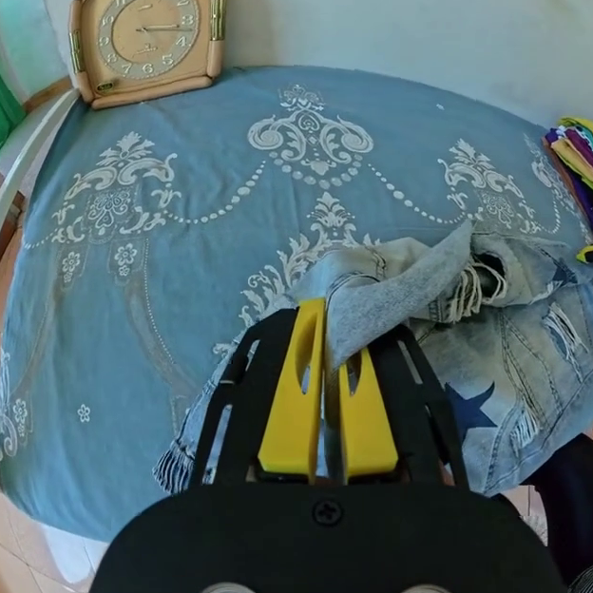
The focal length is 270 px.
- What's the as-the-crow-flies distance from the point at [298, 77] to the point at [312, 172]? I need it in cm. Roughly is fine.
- ~42cm
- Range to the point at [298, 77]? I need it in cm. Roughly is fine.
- ~64cm
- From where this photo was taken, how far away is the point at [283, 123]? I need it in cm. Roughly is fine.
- ~56cm
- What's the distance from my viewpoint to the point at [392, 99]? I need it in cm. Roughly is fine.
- ~63cm
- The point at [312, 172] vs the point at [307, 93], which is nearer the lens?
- the point at [312, 172]
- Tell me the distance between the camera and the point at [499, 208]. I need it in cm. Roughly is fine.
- ~53cm
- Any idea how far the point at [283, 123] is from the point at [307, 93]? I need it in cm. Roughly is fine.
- ~16cm
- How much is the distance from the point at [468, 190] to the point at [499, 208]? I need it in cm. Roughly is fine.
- ~10cm
